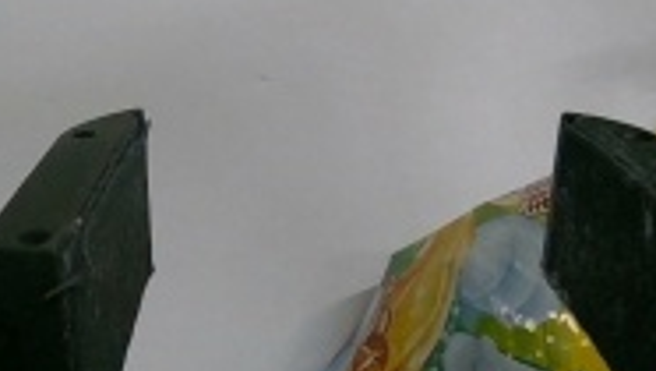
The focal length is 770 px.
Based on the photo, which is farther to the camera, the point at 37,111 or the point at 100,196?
the point at 37,111

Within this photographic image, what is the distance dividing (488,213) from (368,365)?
0.049 meters

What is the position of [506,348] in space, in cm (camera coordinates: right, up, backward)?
(3.8, -3.5, -16.9)

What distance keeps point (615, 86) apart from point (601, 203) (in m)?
0.290

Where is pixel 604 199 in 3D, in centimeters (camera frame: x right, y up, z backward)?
(3.3, -0.2, -9.5)

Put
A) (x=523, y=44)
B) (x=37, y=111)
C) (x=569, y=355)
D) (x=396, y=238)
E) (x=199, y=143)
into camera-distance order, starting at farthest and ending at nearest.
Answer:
1. (x=523, y=44)
2. (x=396, y=238)
3. (x=199, y=143)
4. (x=37, y=111)
5. (x=569, y=355)

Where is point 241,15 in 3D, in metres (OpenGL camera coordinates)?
(-0.031, 0.060, -0.268)

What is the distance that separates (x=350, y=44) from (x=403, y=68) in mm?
24

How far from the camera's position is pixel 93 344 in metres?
0.079

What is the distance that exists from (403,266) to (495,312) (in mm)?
42

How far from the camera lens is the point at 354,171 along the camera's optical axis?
26.4 centimetres

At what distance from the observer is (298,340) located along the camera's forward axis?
227 millimetres

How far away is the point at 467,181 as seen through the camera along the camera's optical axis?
289 mm

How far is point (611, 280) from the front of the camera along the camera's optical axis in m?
0.094

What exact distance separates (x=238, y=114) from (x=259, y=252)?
0.155 ft

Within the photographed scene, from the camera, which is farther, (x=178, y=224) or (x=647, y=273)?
(x=178, y=224)

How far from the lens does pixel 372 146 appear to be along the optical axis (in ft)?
0.894

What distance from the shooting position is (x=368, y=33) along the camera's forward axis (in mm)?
296

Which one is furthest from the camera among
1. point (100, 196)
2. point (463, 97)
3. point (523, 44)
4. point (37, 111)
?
point (523, 44)

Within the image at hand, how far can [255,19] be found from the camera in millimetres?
270

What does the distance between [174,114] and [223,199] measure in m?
0.031

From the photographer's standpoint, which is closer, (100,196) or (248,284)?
(100,196)

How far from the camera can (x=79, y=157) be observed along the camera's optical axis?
0.294ft
